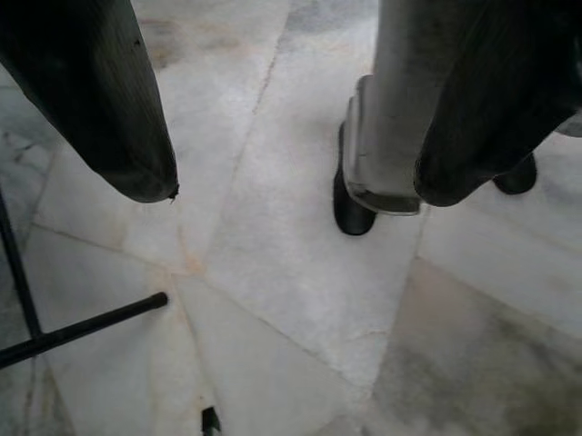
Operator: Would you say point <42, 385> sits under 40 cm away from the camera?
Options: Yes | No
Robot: No
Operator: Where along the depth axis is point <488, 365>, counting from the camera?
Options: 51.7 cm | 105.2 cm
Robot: 51.7 cm
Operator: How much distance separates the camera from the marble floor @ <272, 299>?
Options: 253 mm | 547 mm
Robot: 547 mm
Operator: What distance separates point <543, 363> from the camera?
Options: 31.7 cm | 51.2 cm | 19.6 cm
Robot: 51.2 cm
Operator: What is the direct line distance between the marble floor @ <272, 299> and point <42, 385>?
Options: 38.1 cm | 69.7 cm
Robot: 38.1 cm
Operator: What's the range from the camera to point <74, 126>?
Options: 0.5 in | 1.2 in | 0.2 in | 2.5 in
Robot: 2.5 in
